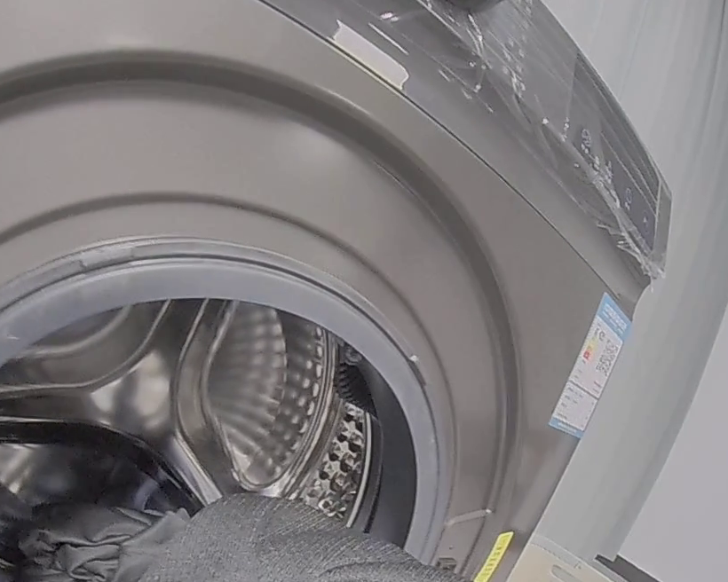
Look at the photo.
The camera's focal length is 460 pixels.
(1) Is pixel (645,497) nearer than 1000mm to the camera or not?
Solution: no
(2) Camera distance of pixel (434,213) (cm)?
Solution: 23.7cm
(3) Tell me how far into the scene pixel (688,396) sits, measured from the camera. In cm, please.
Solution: 200.4cm
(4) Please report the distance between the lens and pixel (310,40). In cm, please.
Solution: 18.3cm
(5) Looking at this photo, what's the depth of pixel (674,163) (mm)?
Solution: 1458mm
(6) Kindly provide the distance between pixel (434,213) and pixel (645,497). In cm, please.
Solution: 246.6cm
